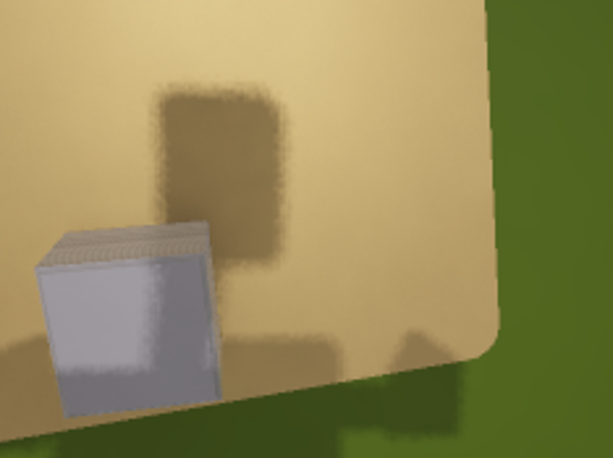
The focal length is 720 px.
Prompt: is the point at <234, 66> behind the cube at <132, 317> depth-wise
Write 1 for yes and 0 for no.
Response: 1

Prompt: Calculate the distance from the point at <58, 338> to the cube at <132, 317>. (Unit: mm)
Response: 17 mm

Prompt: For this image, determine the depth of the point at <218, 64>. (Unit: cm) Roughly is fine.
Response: 19 cm

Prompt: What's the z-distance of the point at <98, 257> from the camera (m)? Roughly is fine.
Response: 0.17 m

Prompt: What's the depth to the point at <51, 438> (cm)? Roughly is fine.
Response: 21 cm

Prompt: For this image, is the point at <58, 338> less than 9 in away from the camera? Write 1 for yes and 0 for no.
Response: 1

